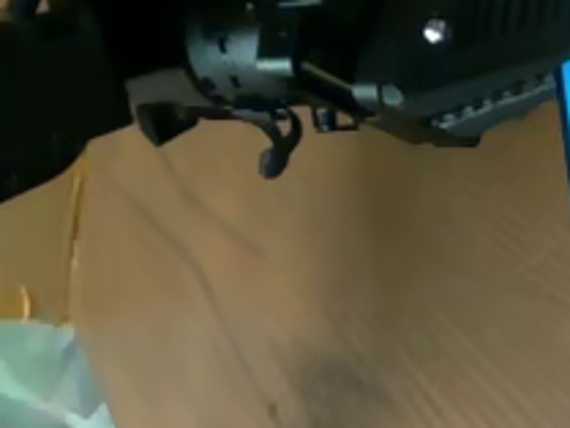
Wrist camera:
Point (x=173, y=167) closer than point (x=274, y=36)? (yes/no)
No.

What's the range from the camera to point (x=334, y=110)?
I'd say 27.6 centimeters.

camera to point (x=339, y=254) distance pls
Around 42.3 centimeters.

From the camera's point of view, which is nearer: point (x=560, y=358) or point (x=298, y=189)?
Point (x=560, y=358), by the look of it.

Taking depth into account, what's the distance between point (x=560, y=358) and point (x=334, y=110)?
Around 11.0 centimeters, point to point.

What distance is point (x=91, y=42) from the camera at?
The depth is 28.3 centimeters.

